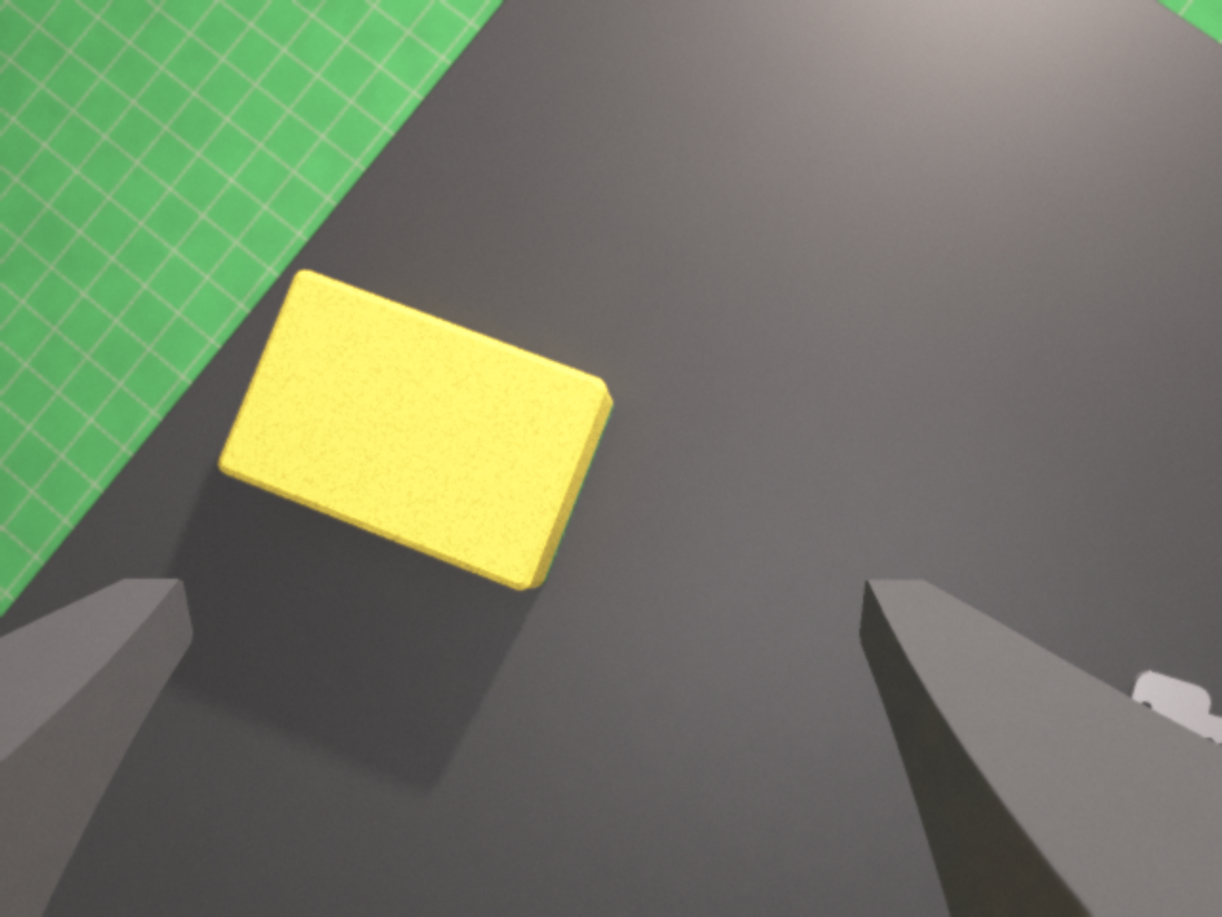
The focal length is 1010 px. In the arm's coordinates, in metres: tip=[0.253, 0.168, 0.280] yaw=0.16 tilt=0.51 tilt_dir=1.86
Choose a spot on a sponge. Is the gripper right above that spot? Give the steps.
Sponge: pixel (419, 430)
Spot straight below the gripper: (624, 575)
Error right in the image ≈ -0.057 m
Error up in the image ≈ 0.043 m
Image right, in the arm's axes = (cos(yaw), sin(yaw)) = (cos(0.16), sin(0.16)) = (0.987, 0.159)
Image up, in the arm's axes = (-sin(yaw), cos(yaw)) = (-0.159, 0.987)
Move = error right × image right + error up × image up = -0.057 × (0.987, 0.159) + 0.043 × (-0.159, 0.987) = (-0.063, 0.033) m
New position = tip + move = (0.253, 0.168) + (-0.063, 0.033) = (0.190, 0.201) m
Distance to move = √((-0.063)² + 0.033²) = 0.071 m
Lined up (within 0.02 m)? 0.071 ≥ 0.02, so no
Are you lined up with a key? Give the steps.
Key: pixel (1177, 703)
Spot straight below the gripper: (624, 575)
Error right in the image ≈ 0.164 m
Error up in the image ≈ -0.038 m
Image right, in the arm's axes = (cos(yaw), sin(yaw)) = (cos(0.16), sin(0.16)) = (0.987, 0.159)
Image up, in the arm's axes = (-sin(yaw), cos(yaw)) = (-0.159, 0.987)
Move = error right × image right + error up × image up = 0.164 × (0.987, 0.159) + (-0.038) × (-0.159, 0.987) = (0.168, -0.011) m
New position = tip + move = (0.253, 0.168) + (0.168, -0.011) = (0.421, 0.157) m
Distance to move = √(0.168² + (-0.011)²) = 0.168 m
Lined up (within 0.02 m)? 0.168 ≥ 0.02, so no
